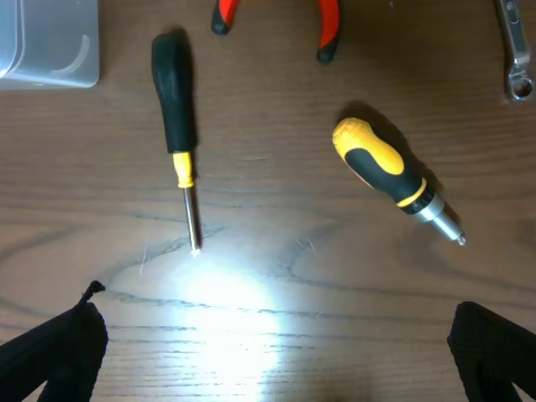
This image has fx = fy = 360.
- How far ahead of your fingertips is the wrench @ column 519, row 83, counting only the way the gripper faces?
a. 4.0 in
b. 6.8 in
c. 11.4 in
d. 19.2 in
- b
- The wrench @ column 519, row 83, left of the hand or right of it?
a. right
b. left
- a
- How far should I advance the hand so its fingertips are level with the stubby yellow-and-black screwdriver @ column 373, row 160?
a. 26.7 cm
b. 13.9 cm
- b
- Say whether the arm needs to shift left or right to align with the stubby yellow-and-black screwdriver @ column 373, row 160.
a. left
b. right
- b
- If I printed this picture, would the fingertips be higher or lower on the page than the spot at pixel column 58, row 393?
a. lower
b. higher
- b
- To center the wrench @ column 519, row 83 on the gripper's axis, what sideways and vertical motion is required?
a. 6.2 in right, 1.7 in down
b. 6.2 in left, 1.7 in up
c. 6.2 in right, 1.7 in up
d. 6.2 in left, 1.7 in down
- c
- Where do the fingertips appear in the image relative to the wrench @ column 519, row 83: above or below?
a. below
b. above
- a
